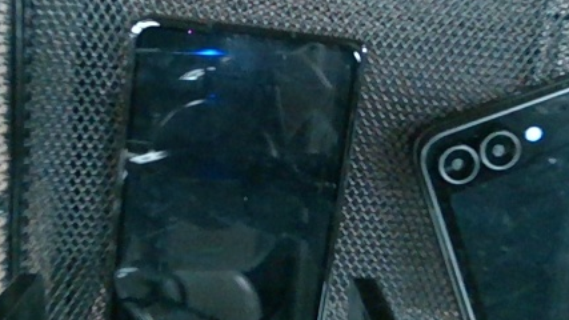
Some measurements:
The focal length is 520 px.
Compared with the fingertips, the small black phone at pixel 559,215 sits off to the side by one hundred eleven millimetres right.
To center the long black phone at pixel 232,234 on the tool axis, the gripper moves ten millimetres right and eighteen millimetres up.
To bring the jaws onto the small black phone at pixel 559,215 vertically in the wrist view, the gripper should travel twenty-five millimetres up.
